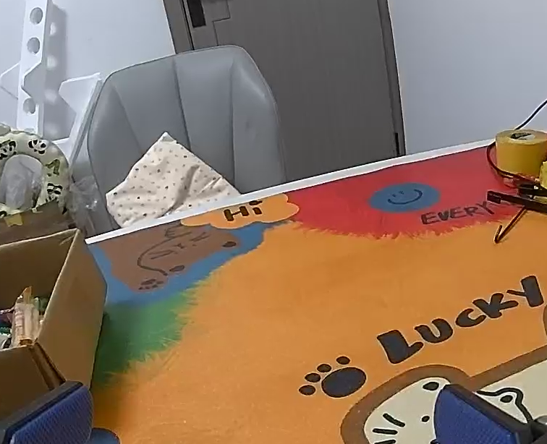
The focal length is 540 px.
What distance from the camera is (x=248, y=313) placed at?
517 millimetres

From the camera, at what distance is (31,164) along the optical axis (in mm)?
1778

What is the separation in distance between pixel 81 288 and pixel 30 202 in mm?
1533

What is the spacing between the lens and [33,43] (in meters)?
1.826

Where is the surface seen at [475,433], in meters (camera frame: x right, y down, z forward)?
(0.043, 0.044, 0.103)

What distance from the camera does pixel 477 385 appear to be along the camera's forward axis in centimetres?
37.4

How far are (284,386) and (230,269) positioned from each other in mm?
207

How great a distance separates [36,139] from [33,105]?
0.279 m

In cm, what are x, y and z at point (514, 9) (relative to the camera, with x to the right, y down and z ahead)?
(60.3, -54.0, 118.5)

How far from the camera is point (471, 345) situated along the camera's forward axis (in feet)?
1.366

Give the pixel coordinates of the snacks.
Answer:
[0,338]

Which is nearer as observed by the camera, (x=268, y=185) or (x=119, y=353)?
(x=119, y=353)

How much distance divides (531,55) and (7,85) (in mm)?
1742

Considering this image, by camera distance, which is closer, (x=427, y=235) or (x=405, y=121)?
(x=427, y=235)

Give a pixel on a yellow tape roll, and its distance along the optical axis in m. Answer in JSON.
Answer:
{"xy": [523, 150], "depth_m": 0.656}

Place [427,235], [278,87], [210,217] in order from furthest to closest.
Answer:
1. [278,87]
2. [210,217]
3. [427,235]

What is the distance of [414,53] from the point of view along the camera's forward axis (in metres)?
1.925

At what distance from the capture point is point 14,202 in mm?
1821

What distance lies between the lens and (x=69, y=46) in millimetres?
1903
